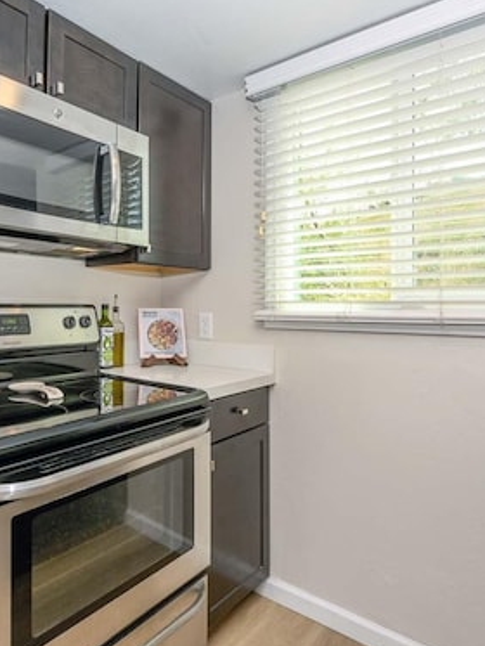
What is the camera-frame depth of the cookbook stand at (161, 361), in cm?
217.4
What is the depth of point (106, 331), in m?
2.074
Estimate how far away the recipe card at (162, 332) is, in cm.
219.7
